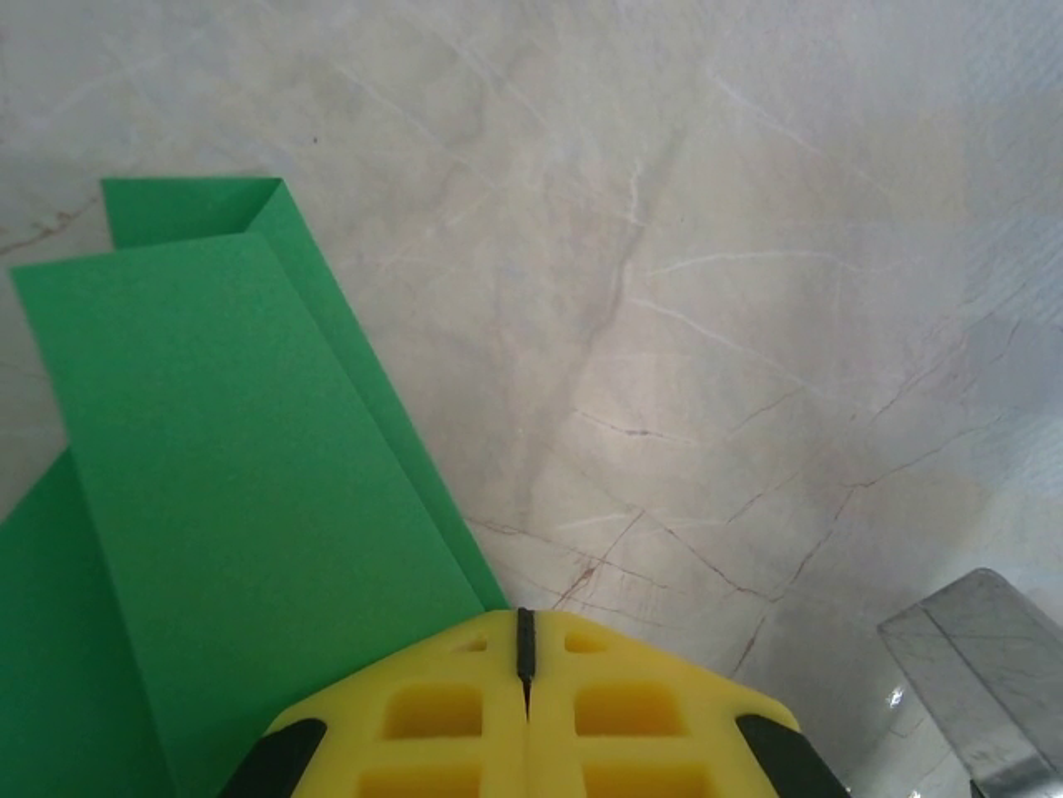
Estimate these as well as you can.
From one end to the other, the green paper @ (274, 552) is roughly 4.8 cm.
